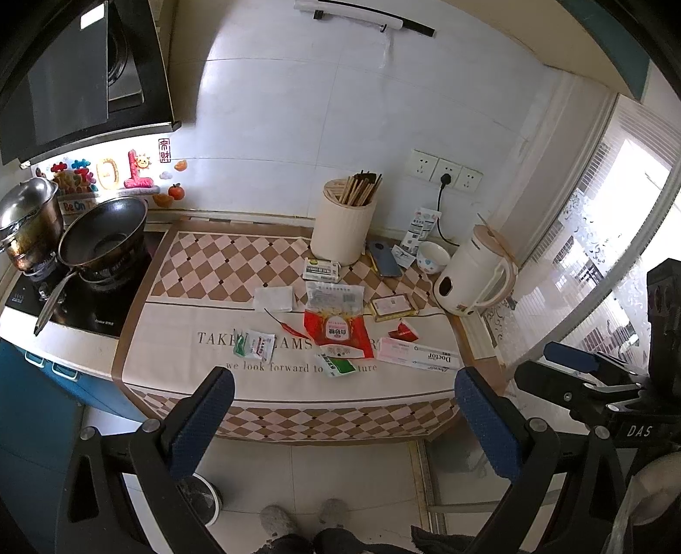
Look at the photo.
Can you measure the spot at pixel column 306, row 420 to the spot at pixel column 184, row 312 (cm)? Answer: Roughly 38 cm
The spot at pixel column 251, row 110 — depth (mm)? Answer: Roughly 564 mm
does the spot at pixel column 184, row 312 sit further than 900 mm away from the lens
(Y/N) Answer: N
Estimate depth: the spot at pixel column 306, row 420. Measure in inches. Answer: Roughly 21 in
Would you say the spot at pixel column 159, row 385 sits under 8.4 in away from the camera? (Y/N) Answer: N
